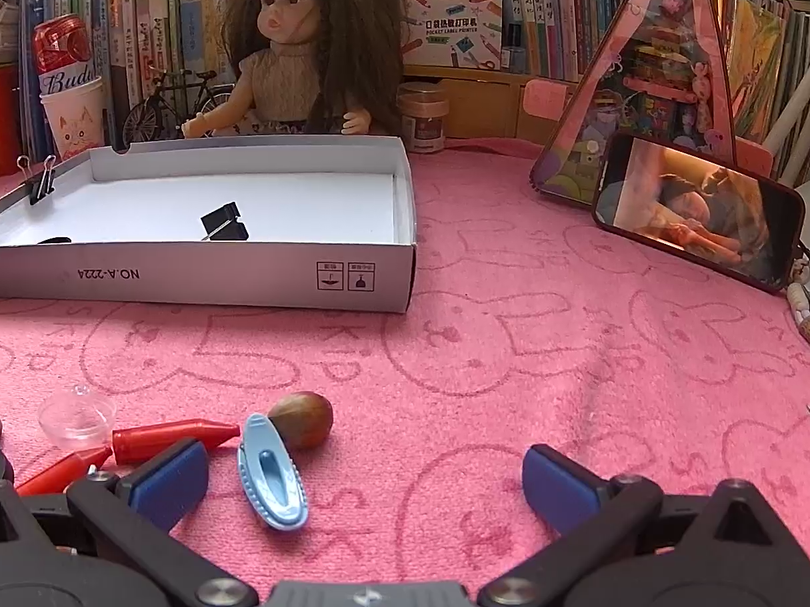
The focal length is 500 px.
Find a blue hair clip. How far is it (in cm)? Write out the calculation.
Pixel: (269, 475)
Edges: (243, 487), (293, 462)
Size in pixels = sqrt((293 - 243)^2 + (487 - 462)^2) = 56 px
True size: about 1.7 cm
Depth = focal length * true size / size in pixels = 500 * 1.7 / 56 = 15.2 cm
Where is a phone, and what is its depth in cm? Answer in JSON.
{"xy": [736, 222], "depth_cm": 28.7}
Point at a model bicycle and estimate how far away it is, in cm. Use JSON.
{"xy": [155, 117], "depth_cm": 51.7}
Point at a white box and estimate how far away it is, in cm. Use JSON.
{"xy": [329, 213], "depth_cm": 34.1}
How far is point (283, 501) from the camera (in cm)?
13.9
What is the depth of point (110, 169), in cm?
41.8
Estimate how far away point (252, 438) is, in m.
0.150
